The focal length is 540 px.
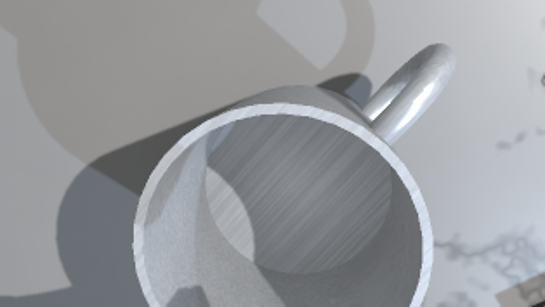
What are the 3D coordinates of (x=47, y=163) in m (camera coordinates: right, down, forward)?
(-0.105, 0.005, 0.261)

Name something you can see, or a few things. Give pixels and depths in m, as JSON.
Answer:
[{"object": "mug", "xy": [292, 221], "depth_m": 0.249}]

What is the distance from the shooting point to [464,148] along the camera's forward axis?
238mm

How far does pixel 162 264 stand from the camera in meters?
0.18

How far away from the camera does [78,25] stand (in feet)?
0.81

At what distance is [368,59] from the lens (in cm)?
23.6

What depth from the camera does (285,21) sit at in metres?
0.24

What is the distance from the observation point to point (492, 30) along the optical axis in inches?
8.98

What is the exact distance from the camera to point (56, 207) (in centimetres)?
26.4

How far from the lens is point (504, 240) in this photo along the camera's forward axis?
9.59 inches
